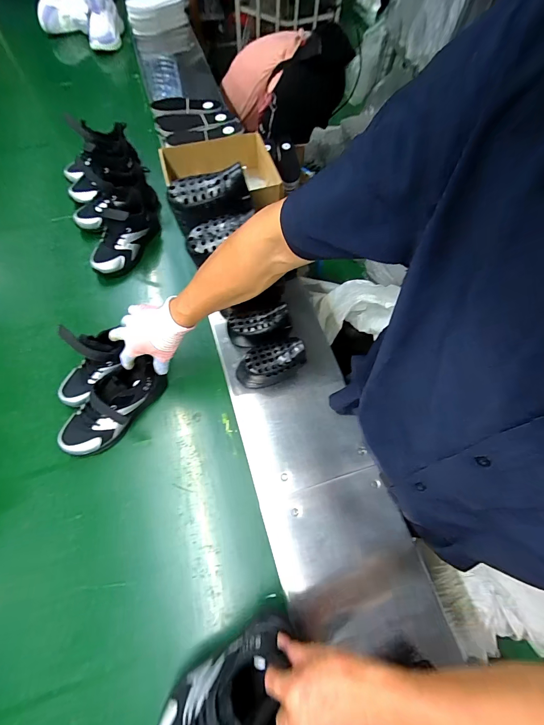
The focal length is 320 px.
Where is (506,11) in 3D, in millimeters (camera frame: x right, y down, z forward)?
(129, -193, 175)

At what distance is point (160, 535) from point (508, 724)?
50.3 cm

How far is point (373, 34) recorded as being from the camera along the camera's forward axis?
1.497 m

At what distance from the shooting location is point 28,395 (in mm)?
671

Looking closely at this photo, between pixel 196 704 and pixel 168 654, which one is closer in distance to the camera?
pixel 196 704

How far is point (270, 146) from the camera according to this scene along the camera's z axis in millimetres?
1020

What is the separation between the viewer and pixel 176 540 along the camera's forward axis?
570 millimetres

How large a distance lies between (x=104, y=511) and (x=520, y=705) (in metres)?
0.599

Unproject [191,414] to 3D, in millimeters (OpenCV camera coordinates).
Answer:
(-168, 108, 663)

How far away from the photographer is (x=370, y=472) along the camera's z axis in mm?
598

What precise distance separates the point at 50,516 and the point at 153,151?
3.548 ft

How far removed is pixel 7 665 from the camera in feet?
1.603

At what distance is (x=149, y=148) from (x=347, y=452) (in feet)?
3.685

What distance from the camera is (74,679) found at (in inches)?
19.23

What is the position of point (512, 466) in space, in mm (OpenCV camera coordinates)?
(194, 84, 257)

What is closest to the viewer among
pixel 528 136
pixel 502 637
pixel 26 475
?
pixel 528 136

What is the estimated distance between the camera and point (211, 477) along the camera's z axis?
0.607 meters

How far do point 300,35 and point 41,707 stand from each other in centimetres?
185.2

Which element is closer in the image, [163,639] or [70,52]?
[163,639]

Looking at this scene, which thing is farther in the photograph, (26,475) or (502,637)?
(502,637)

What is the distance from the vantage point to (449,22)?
121.0 centimetres

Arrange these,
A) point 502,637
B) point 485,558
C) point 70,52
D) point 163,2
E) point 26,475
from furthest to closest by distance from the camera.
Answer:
point 70,52 > point 163,2 > point 502,637 > point 26,475 > point 485,558

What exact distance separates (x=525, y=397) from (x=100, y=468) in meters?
0.662
